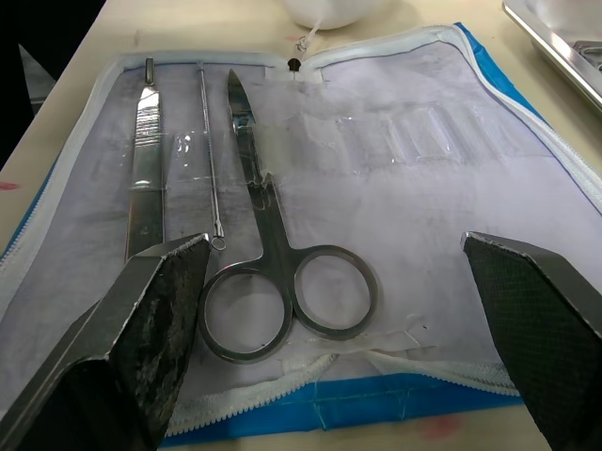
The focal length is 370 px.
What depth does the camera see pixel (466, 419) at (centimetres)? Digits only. 7.7
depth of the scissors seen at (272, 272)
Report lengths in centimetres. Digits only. 9.9
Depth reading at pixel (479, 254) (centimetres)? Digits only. 9.5
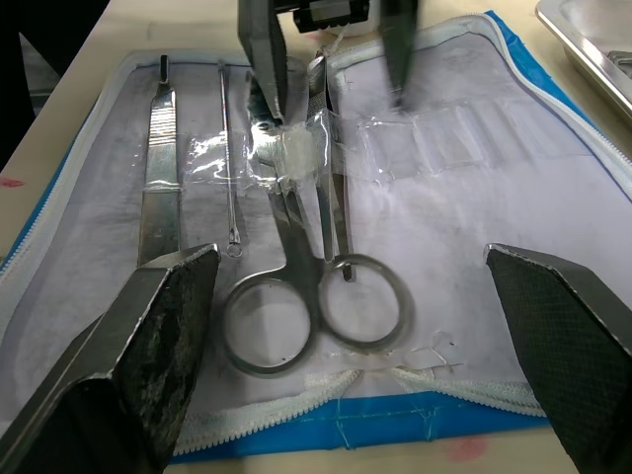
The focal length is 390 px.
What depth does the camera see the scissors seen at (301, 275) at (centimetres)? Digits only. 10.1
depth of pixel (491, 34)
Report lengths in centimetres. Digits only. 15.9
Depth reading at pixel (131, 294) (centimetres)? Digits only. 6.5
